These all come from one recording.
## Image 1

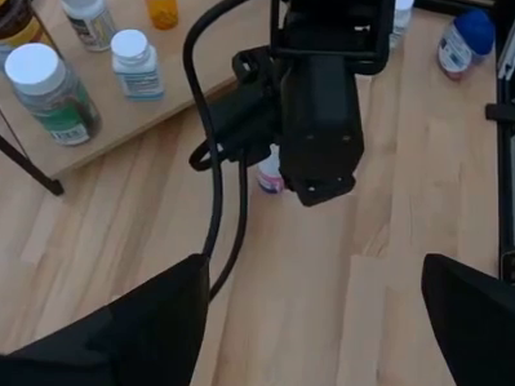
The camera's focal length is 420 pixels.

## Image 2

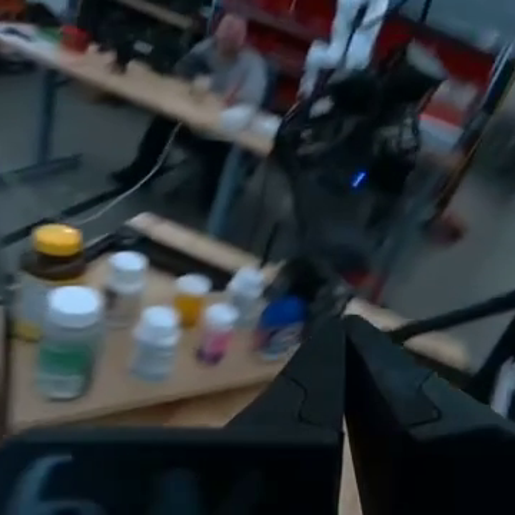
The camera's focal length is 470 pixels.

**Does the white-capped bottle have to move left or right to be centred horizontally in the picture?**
right

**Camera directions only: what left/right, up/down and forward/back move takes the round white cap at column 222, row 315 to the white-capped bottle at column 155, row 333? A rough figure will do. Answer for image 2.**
left by 3 in, then down by 1 in, then back by 3 in

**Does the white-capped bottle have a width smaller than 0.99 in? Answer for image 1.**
no

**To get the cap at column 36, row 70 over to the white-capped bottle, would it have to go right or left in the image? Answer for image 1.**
right

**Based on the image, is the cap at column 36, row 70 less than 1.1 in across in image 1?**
no

